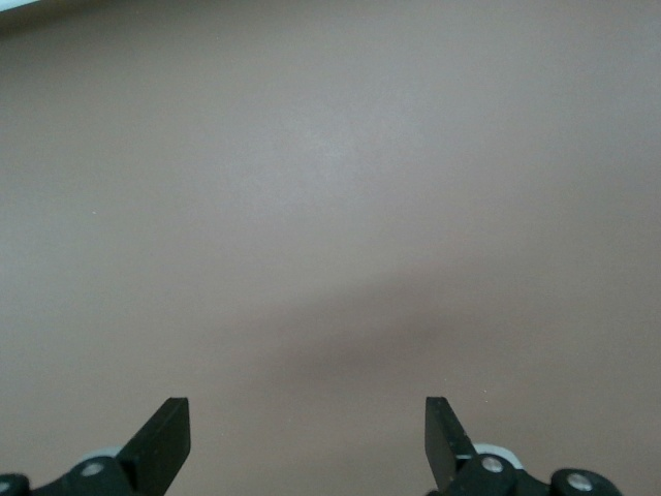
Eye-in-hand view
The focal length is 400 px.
Pixel x=156, y=169 has a depth from the camera of fifty-five centimetres.
Pixel x=169, y=98 has a depth from the camera of fifty-four centimetres.
Pixel x=212, y=302 has a depth from the camera of fifty-seven centimetres.
Pixel x=615, y=415 has a depth from the camera of fifty-eight centimetres.
Pixel x=377, y=191 has a depth from the camera of fifty-five centimetres.
Pixel x=593, y=137 has a depth from the camera of fifty-four centimetres.
Pixel x=437, y=248 lies at roughly fifty-six centimetres from the camera.
